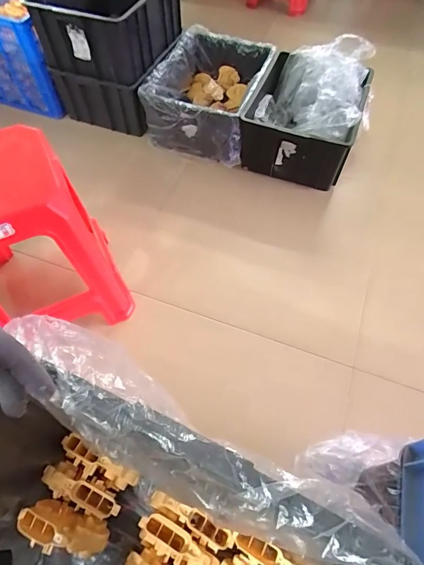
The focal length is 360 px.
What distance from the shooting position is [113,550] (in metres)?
0.446

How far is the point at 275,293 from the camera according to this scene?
1169 mm

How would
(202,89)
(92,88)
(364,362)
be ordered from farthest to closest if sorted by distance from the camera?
1. (202,89)
2. (92,88)
3. (364,362)

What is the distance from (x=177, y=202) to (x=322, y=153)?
1.672ft

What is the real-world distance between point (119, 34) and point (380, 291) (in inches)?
46.98

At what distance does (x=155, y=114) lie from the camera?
1266 millimetres

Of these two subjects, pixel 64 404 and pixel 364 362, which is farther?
pixel 364 362

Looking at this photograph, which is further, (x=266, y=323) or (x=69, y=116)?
(x=69, y=116)

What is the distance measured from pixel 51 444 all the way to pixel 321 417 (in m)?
0.956

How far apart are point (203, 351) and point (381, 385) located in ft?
1.880

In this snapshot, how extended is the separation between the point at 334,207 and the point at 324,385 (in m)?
0.616

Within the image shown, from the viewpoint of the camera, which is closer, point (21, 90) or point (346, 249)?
point (346, 249)

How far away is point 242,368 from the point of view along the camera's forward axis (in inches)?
49.43

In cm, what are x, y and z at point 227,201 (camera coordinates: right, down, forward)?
(5.4, -28.4, 126.5)

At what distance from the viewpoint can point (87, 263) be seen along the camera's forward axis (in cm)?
86.5

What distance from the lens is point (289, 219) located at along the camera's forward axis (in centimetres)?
124.1

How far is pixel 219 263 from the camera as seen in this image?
3.969ft

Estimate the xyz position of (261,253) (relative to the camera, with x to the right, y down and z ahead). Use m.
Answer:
(0.169, -0.096, 1.218)

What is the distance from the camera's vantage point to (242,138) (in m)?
1.258

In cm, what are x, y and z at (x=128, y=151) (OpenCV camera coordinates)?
(-33.0, -51.6, 142.3)

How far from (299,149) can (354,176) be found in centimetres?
32.7

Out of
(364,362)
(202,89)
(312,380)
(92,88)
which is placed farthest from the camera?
(202,89)

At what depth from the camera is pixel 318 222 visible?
1.246 meters
